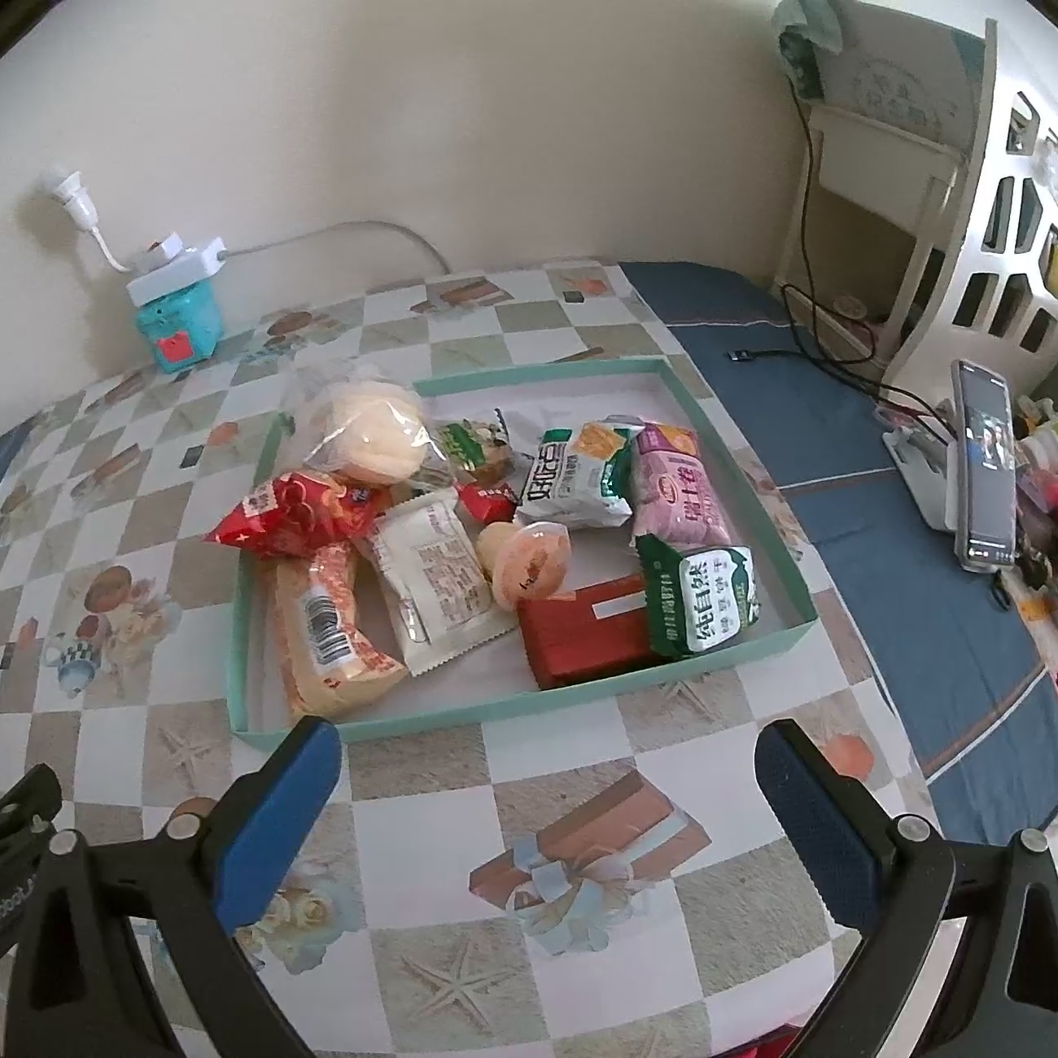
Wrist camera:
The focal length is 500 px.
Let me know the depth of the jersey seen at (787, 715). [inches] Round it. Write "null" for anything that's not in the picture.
null
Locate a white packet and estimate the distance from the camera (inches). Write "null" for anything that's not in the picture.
(437, 579), 9 inches
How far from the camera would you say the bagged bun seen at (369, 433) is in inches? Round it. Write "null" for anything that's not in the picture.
Its depth is about 9 inches.
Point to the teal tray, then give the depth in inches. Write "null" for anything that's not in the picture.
(511, 709), 9 inches
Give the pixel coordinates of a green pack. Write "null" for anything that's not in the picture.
(700, 597)
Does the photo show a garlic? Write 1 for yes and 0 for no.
0
